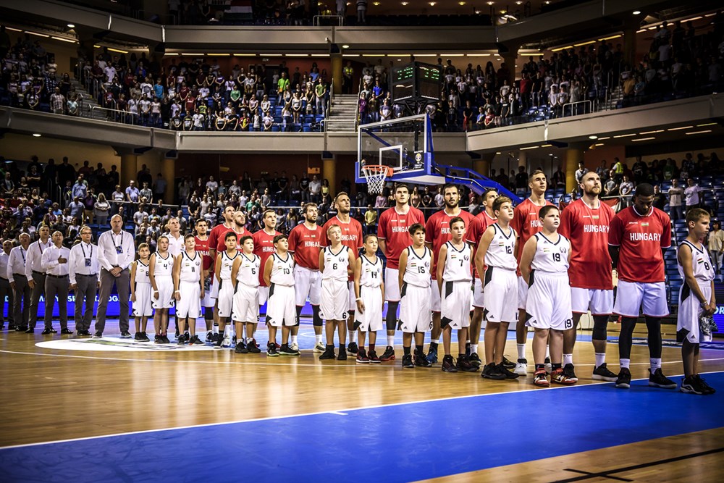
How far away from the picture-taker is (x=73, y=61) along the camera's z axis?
34719mm

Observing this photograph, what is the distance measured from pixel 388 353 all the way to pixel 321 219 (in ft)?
51.1

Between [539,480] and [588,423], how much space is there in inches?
81.9

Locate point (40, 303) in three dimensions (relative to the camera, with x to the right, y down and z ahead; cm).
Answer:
(-886, 172, 2067)

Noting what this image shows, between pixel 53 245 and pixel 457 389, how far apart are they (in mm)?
11139

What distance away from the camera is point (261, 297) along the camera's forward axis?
42.4 feet

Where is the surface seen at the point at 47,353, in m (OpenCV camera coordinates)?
(-5.10, 1.82, 12.16)

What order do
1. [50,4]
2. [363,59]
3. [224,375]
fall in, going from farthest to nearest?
[363,59]
[50,4]
[224,375]

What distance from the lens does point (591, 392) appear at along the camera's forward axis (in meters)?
8.41

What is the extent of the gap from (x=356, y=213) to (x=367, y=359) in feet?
51.2

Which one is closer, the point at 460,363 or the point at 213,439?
the point at 213,439

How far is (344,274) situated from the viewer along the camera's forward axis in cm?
1145

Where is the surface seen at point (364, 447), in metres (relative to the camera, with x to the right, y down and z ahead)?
(0.02, 1.55, 5.64)

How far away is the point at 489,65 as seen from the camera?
109 feet

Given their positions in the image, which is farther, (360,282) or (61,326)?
(61,326)

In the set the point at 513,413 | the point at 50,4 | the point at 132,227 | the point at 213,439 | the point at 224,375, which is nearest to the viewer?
the point at 213,439

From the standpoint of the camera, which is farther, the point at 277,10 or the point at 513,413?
the point at 277,10

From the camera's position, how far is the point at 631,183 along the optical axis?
82.2 feet

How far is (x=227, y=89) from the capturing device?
33000mm

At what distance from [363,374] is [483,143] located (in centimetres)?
2296

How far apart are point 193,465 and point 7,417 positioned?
266 centimetres

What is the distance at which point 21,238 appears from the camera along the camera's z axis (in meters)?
17.2

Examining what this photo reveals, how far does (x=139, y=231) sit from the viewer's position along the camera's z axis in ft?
77.4
